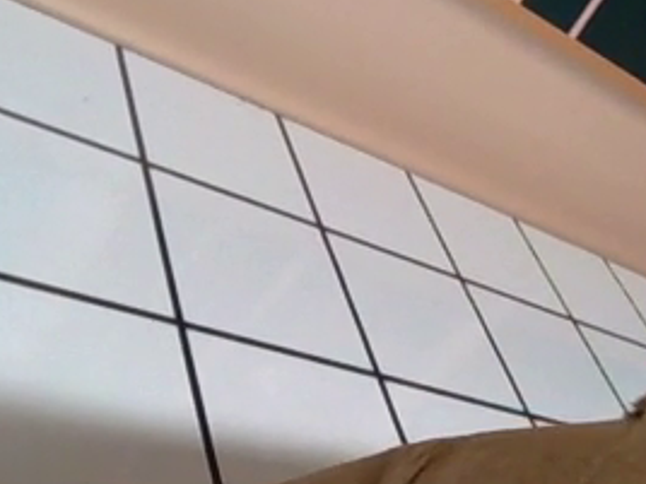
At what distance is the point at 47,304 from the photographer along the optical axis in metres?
0.33

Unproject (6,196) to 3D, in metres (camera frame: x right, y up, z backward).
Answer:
(-0.118, 0.016, -0.359)

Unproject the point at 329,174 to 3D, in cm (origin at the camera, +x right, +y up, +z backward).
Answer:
(0.3, 3.6, -54.1)

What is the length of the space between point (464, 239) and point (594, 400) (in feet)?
0.41

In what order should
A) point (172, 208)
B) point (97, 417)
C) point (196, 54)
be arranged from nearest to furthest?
point (97, 417) < point (172, 208) < point (196, 54)

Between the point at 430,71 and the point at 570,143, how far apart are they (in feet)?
0.45

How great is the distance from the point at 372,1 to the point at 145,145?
0.19 meters

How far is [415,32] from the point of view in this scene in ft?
1.95

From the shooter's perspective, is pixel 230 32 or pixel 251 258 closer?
pixel 251 258

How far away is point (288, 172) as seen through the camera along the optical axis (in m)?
0.51

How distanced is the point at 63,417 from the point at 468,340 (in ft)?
0.83

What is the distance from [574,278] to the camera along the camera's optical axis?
0.65m

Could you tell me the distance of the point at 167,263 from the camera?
387mm

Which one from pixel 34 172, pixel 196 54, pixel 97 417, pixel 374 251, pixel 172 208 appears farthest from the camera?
pixel 196 54

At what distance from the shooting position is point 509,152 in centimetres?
67.9

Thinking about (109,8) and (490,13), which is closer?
(109,8)

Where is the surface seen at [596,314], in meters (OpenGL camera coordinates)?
(0.180, -0.048, -0.627)

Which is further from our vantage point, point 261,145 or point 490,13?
point 490,13

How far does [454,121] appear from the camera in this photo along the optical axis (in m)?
0.65

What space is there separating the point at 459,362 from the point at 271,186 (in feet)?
0.42

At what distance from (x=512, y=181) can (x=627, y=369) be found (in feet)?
0.55

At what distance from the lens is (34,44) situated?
0.45 m

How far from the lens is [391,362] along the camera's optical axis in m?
0.43
